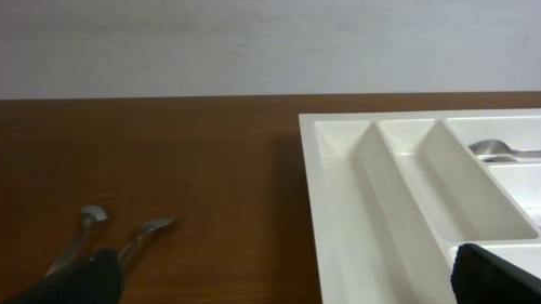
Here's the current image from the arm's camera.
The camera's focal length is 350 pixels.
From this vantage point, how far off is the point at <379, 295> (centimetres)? 27.9 cm or so.
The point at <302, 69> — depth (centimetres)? 59.4 cm, roughly.
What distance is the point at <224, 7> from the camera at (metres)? 0.550 m from the camera.
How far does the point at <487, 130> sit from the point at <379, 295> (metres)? Best guess: 0.277 m.
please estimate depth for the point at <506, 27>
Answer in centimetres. The depth is 54.9 cm.
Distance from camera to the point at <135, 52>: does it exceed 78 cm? No.
